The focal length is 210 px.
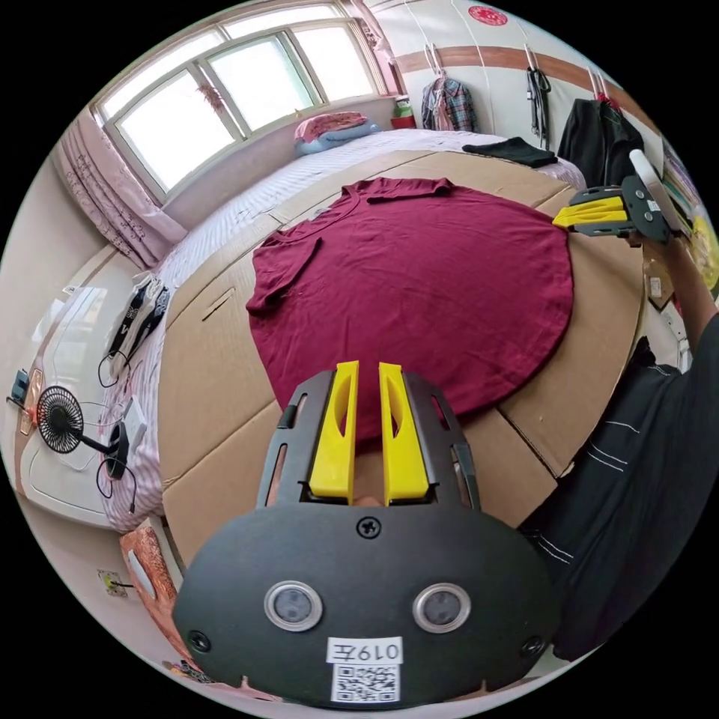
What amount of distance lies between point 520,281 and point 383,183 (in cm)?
57.0

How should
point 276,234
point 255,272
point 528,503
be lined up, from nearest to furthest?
point 528,503, point 255,272, point 276,234

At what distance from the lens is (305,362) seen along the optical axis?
310 mm

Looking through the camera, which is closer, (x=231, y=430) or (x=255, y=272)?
(x=231, y=430)

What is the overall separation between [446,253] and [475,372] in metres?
0.224

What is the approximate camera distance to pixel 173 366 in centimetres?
47.9

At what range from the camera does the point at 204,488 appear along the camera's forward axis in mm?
269

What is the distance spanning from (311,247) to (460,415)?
469mm

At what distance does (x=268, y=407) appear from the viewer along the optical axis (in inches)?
11.98

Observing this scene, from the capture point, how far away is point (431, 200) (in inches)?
16.79

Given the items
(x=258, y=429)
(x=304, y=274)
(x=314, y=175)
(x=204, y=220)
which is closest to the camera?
(x=258, y=429)

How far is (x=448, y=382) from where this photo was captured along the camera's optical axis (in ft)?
0.786

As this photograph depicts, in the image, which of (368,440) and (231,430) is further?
(231,430)

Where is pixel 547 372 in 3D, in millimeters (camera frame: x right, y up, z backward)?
(242, -12, -213)

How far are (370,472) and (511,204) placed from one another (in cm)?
61.6

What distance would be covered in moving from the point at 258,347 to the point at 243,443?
0.163 meters

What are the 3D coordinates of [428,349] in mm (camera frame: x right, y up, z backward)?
(84, 18, -265)

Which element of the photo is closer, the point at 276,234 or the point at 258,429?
the point at 258,429

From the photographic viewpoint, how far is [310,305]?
0.368 m

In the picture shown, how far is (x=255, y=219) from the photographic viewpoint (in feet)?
2.992

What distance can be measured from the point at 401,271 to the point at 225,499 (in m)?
0.478

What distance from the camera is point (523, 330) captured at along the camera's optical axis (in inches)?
9.39

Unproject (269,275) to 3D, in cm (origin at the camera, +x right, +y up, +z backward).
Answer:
(-23.0, 21.5, -46.0)
